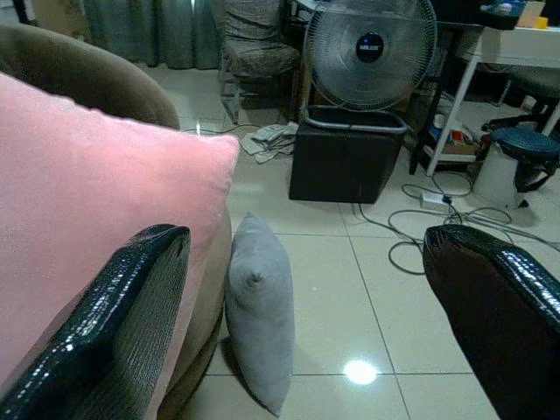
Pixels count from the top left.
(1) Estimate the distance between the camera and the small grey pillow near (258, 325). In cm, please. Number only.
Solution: 69.9
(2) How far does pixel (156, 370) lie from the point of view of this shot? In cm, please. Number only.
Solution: 8.3
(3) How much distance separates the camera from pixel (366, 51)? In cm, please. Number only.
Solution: 122.7
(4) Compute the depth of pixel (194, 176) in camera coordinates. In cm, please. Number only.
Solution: 30.8
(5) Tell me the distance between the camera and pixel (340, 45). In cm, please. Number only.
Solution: 124.5
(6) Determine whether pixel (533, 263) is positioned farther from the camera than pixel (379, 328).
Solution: no
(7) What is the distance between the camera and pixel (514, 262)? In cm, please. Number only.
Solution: 7.2
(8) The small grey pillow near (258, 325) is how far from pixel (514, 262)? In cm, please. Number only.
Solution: 67.0
